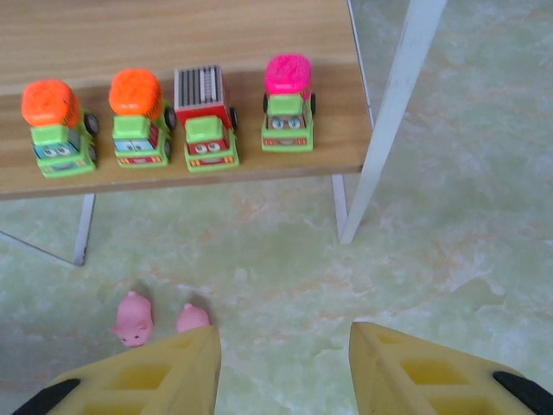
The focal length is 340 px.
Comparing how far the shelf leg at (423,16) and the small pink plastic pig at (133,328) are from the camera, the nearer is the shelf leg.
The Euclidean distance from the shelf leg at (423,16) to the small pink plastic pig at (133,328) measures twelve inches.
